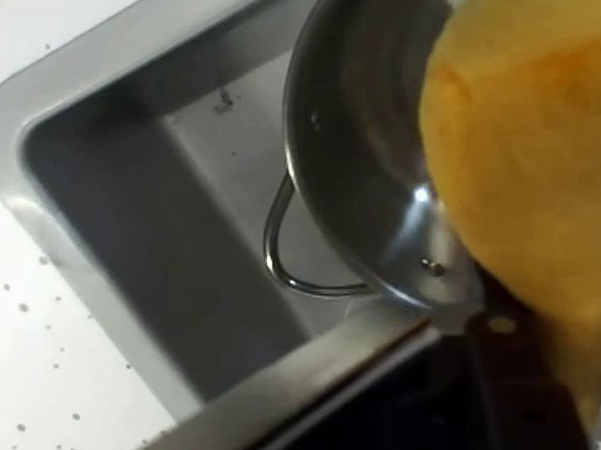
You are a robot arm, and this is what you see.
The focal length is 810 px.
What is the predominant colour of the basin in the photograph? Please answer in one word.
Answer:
Grey
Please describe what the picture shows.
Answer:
A shiny metal pan with a looped handle is positioned over a grey sink set in a speckled white countertop, with a yellowish-orange object partly covering the view on the right.
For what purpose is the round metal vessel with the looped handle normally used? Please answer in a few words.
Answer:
Cooking food
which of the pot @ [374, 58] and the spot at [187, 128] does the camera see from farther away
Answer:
That would be the spot at [187, 128].
